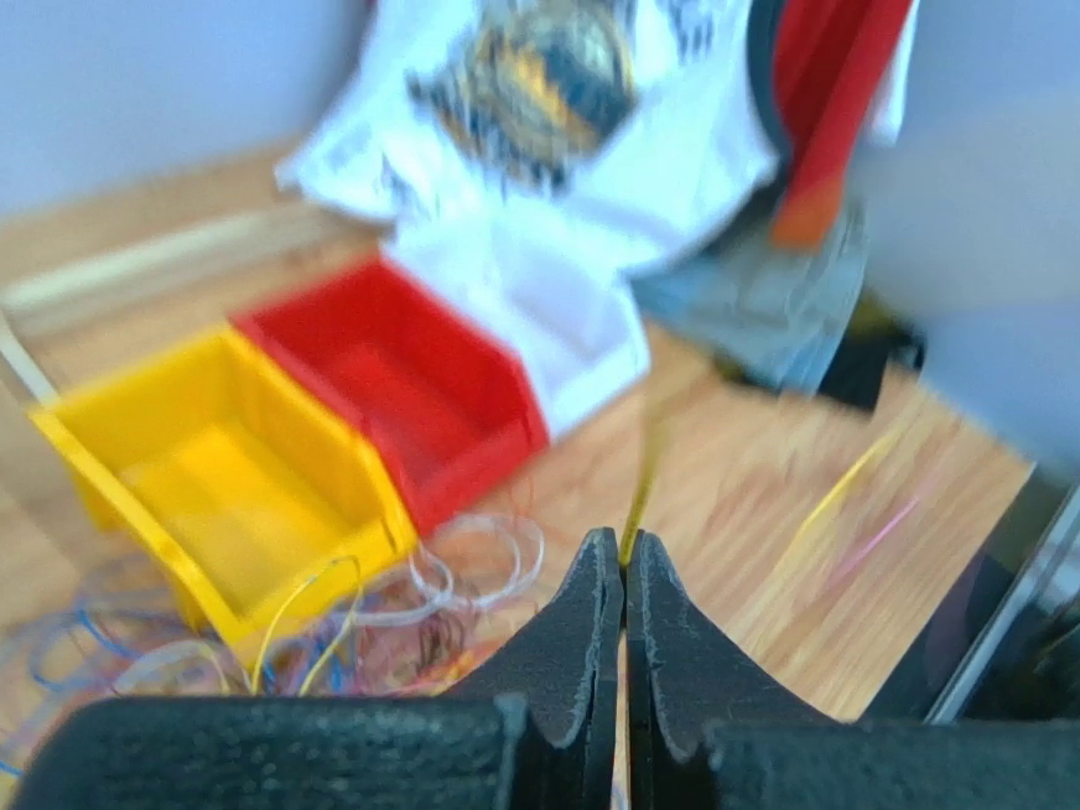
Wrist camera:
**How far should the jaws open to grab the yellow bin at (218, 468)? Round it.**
It measures about 12 centimetres.

